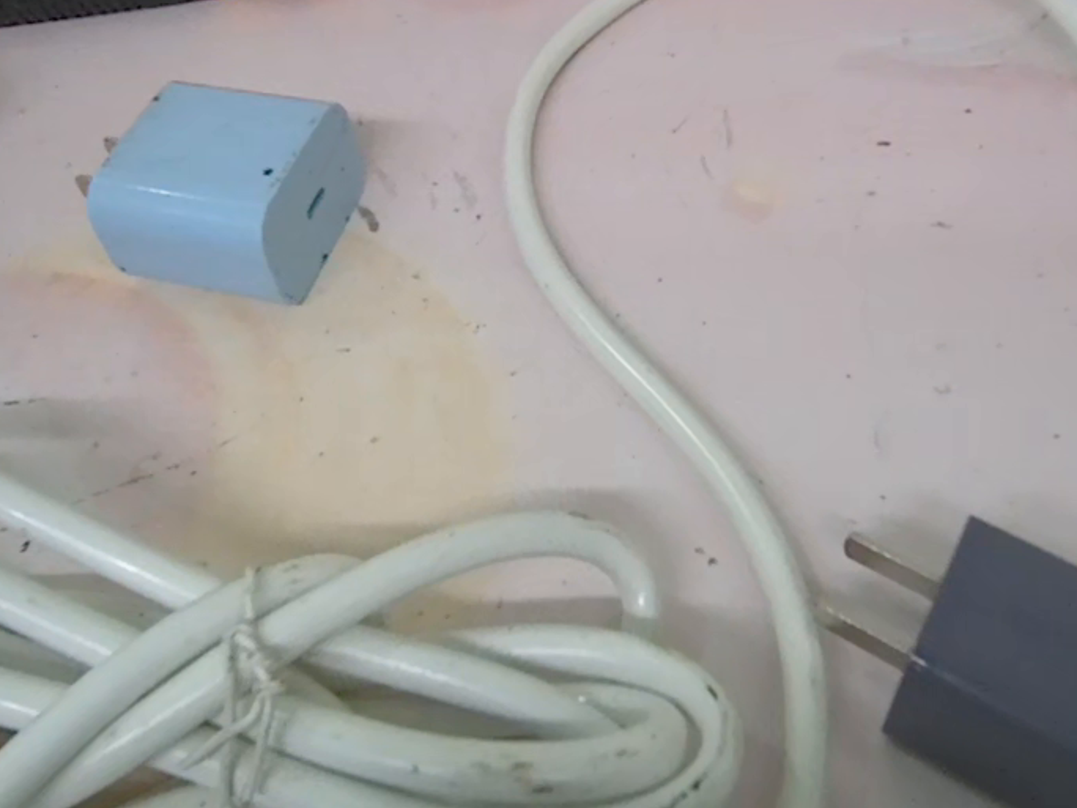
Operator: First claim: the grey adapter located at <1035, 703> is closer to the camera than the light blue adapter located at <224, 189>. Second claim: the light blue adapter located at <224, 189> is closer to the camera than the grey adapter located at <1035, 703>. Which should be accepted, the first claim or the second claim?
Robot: the first claim
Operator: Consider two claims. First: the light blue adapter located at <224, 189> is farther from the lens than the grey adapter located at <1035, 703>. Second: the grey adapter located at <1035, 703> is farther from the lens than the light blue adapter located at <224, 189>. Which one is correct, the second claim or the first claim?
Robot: the first claim
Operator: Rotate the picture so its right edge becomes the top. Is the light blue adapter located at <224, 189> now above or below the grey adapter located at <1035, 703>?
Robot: below
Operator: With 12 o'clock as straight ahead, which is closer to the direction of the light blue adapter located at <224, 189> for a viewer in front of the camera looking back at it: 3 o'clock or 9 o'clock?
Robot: 3 o'clock
